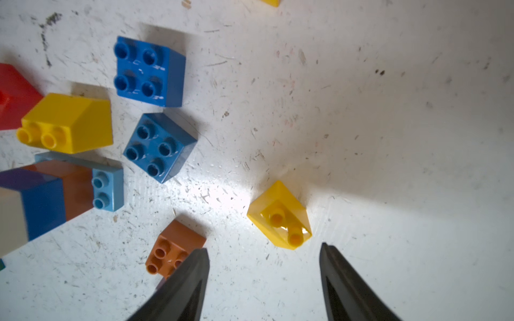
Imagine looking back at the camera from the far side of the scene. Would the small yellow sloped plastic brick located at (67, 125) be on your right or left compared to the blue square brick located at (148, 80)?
Right
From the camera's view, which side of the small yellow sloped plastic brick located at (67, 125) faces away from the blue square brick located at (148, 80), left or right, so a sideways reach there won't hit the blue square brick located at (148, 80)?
Left
